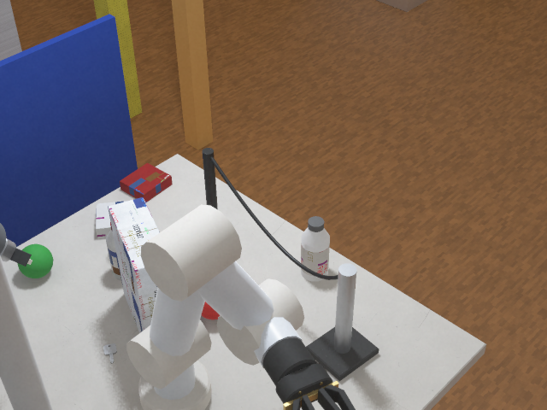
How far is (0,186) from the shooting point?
1.789 m

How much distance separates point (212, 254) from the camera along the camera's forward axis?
3.430ft

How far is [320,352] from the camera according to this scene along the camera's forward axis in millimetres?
1415

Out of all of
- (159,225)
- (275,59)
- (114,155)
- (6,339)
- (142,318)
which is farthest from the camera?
(275,59)

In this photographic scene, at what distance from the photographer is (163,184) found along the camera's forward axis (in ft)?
5.819

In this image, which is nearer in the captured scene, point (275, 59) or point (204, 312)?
point (204, 312)

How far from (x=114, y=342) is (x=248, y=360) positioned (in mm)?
341

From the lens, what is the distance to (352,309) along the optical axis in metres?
1.348

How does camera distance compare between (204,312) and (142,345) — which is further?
(204,312)

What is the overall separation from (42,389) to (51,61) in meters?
0.887

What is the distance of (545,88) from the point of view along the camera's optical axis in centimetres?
319.6

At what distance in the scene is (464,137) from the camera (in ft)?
9.669

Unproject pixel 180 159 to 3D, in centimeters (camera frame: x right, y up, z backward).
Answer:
(-21.4, 10.5, -187.0)

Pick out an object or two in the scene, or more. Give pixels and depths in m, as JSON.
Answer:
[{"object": "box", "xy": [146, 182], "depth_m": 1.764}]

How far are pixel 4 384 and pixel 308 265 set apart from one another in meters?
0.665

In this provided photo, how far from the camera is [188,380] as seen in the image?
1.307 m

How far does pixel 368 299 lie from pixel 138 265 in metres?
0.468

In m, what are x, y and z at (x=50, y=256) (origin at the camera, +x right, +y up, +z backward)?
(-0.429, -0.100, -1.563)
